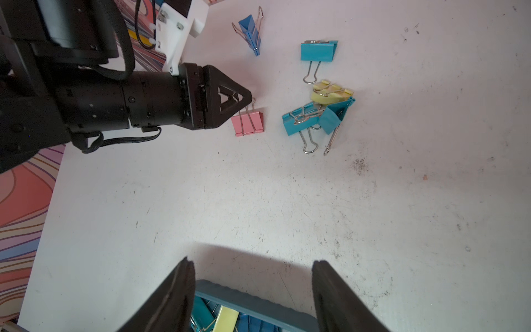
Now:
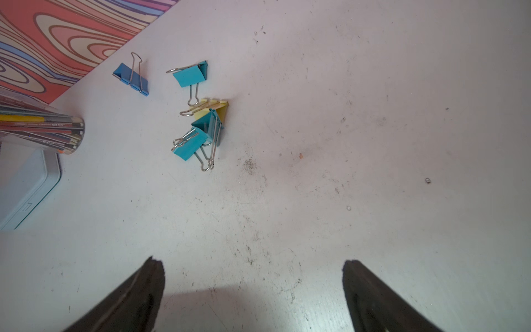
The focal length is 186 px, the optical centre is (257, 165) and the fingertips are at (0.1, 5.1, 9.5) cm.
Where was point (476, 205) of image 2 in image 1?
out of view
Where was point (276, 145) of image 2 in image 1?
[398, 156]
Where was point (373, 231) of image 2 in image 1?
[491, 281]
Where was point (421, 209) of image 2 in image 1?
out of view
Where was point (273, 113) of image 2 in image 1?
[403, 122]
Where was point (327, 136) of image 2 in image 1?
[464, 169]
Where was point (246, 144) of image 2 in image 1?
[362, 143]
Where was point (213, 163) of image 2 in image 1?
[318, 149]
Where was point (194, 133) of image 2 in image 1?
[320, 113]
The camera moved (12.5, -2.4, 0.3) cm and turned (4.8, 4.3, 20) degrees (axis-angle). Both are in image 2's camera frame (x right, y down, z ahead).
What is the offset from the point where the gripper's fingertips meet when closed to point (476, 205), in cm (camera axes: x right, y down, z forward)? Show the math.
Same point in image 1: out of view, so can't triangulate
Depth ≈ 17.4 cm
Right of the camera ≈ 20.6 cm
Down from the camera ≈ 3.5 cm
From the fingertips = (right, down, depth) - fingertips = (20.6, 3.5, 17.4) - (0.1, 5.1, 9.5) = (20.5, -1.6, 7.9) cm
Would the fingertips close on that exact spot? no
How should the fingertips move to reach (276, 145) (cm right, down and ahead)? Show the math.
Same point in image 1: (398, 156)
Lens distortion: small
With the camera's turn undone = (398, 156) rotated by (-4.8, -4.3, -20) degrees = (368, 129)
Shift in x = 368 - 276 = 92 px
Pixels from centre = 368 - 257 = 111 px
Depth = (focal length · move right - pixels from centre · move ahead) / shift = (186 · 12.5 - 111 · 0.3) / 92 = (2325 - 33.3) / 92 = 2291.7 / 92 = 24.9 cm
Right of the camera = (x - centre x) · depth / focal length = (276 - 257) · 24.9 / 186 = 2.5 cm
Down from the camera = (y - centre y) · depth / focal length = (145 - 165) · 24.9 / 186 = -2.7 cm
From the fingertips = (right, down, depth) - fingertips = (2.5, -2.7, 24.9) - (0.1, 5.1, 9.5) = (2.4, -7.8, 15.4) cm
Would the fingertips close on that exact spot? no
